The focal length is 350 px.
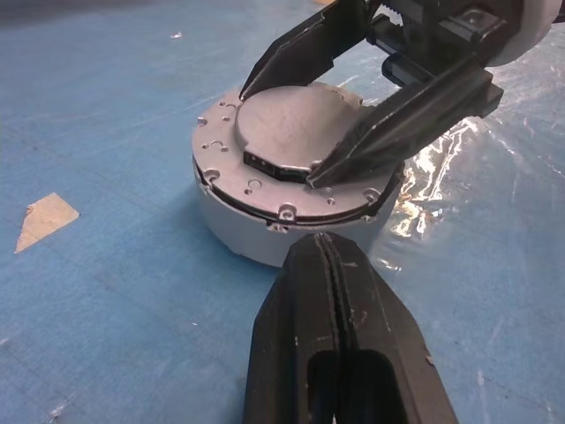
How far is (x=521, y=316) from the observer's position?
0.441ft

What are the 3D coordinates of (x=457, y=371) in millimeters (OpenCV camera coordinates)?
(58, 53, 115)

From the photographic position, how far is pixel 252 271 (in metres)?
0.142

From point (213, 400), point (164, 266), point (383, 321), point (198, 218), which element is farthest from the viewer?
point (198, 218)

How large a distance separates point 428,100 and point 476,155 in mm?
138

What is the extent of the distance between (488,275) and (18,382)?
0.582ft

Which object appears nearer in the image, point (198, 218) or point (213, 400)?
point (213, 400)

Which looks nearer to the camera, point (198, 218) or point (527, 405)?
point (527, 405)

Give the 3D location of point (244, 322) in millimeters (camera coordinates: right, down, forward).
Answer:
(-14, 38, 123)

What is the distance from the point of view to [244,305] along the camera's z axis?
128 millimetres

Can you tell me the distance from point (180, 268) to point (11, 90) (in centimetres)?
21.9

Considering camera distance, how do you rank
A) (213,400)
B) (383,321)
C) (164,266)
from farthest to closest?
(164,266) > (213,400) > (383,321)

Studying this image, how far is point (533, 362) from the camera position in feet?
0.393

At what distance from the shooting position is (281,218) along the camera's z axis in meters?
0.120

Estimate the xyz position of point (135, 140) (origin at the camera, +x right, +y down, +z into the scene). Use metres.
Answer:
(-0.091, -0.045, 0.210)

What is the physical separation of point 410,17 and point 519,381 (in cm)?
13.8

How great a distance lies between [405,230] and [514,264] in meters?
0.050

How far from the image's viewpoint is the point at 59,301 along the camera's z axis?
124 mm

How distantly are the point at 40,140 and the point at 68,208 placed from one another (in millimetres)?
72

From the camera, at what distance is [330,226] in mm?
122

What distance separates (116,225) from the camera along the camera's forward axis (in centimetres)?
15.5

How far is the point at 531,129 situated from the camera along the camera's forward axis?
0.899ft

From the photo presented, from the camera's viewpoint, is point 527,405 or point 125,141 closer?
point 527,405
